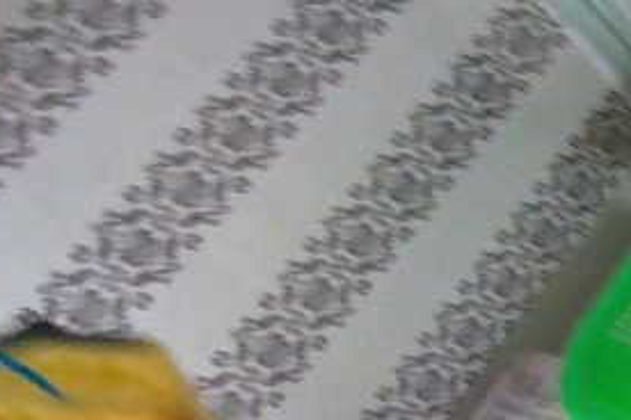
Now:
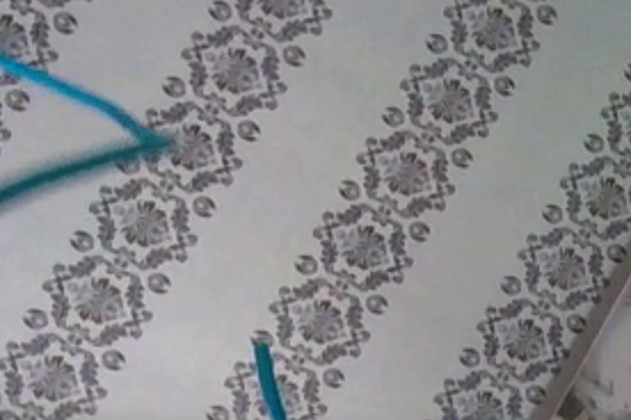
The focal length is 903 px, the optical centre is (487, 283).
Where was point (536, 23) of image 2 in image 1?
[436, 188]
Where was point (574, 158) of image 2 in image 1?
[448, 298]
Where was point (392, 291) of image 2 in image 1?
[290, 389]
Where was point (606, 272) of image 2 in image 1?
[460, 392]
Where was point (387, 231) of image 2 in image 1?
[294, 340]
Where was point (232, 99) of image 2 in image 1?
[182, 212]
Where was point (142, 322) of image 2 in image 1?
hidden
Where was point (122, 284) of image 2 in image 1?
hidden
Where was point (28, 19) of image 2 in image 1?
[13, 116]
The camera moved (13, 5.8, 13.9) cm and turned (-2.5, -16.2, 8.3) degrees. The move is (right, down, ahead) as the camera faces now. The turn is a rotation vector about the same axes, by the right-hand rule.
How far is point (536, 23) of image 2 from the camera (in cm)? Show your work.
Match in image 1: (436, 188)
Lens distortion: small
Without the rotation = (436, 188) rotated by (2.5, 16.2, -8.3) degrees = (678, 135)
Parallax in x = 678 - 536 = 142 px
Pixels from centre = 678 - 487 = 191 px
Depth = (focal length * move right - pixels from centre * move ahead) / parallax = (903 * 13 - 191 * 13.9) / 142 = (11739 - 2654.9) / 142 = 9084.1 / 142 = 64.0 cm
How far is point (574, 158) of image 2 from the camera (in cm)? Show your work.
Match in image 1: (448, 298)
Lens distortion: small
Without the rotation = (448, 298) rotated by (2.5, 16.2, -8.3) degrees = (706, 245)
Parallax in x = 706 - 574 = 132 px
Pixels from centre = 706 - 487 = 219 px
Depth = (focal length * move right - pixels from centre * move ahead) / parallax = (903 * 13 - 219 * 13.9) / 132 = (11739 - 3044.1) / 132 = 8694.9 / 132 = 65.9 cm
